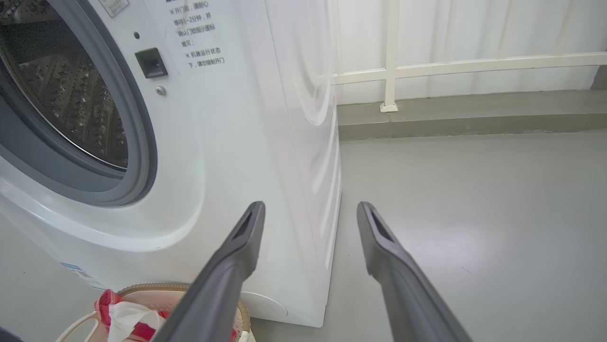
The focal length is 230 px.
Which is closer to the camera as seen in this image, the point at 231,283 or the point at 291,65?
the point at 231,283

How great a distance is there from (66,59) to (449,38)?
1109 millimetres

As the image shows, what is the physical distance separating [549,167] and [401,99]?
58.2cm

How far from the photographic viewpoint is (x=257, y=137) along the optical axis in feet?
0.59

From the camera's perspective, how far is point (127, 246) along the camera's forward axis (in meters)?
0.36

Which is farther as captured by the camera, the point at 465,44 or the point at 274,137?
the point at 465,44

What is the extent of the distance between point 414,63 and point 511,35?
33.7cm

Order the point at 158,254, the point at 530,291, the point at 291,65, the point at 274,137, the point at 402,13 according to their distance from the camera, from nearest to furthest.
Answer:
1. the point at 274,137
2. the point at 291,65
3. the point at 158,254
4. the point at 530,291
5. the point at 402,13

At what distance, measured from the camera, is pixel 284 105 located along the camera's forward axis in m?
0.20

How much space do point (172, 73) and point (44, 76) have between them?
389 mm

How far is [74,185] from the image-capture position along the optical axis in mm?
331

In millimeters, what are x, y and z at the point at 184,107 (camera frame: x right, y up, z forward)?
(-101, 53, 198)

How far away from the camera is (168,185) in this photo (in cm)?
26.8

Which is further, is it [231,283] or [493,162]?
[493,162]

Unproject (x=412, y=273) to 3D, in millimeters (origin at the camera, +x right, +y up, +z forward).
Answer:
(31, -30, 65)

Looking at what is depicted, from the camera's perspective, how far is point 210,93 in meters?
0.17

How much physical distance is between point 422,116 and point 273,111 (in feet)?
2.98

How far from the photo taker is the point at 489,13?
77.5 centimetres

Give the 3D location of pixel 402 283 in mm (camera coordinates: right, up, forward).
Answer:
(28, -31, 63)

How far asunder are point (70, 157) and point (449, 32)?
1.14 meters

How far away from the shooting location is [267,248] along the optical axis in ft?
0.86

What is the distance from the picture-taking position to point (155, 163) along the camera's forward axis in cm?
25.5

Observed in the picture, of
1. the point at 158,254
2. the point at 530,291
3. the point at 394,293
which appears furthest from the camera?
the point at 530,291
